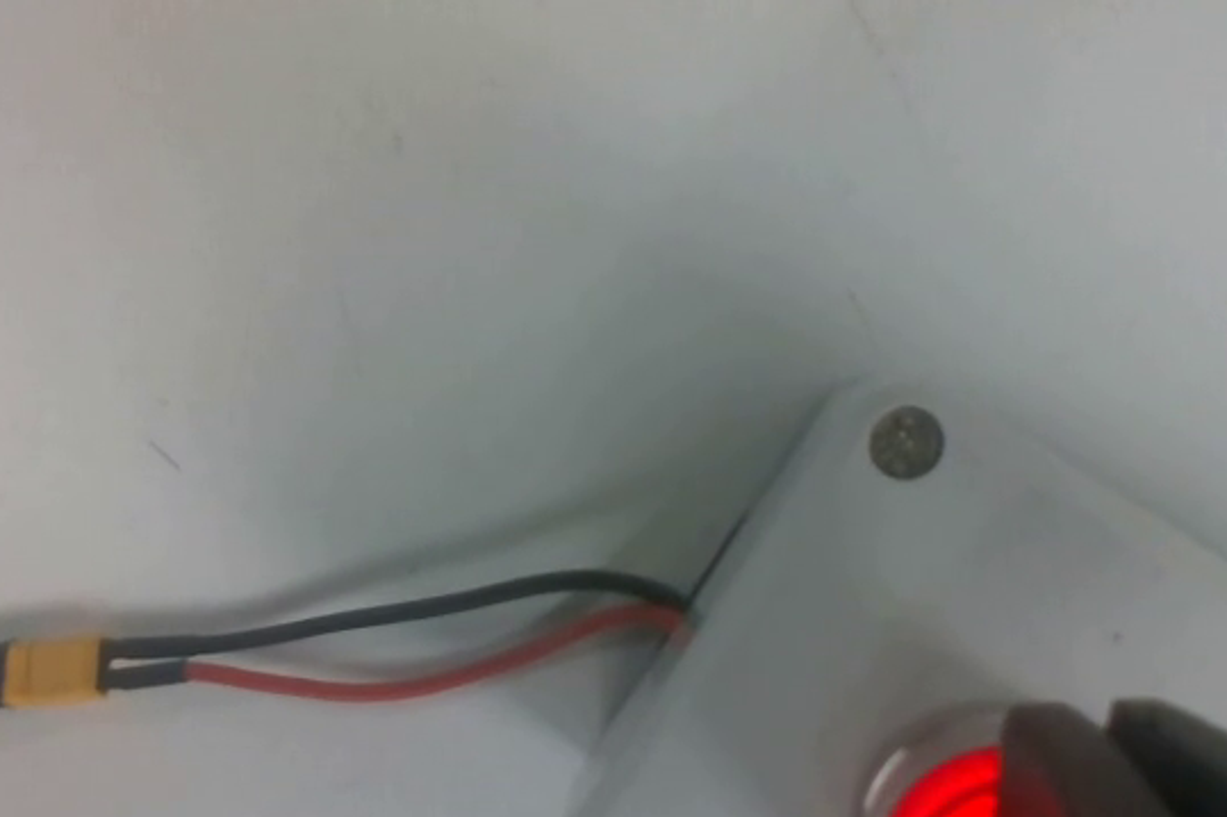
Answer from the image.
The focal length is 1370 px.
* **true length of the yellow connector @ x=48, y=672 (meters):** 0.015
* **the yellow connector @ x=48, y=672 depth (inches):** 8.5
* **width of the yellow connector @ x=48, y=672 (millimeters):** 10
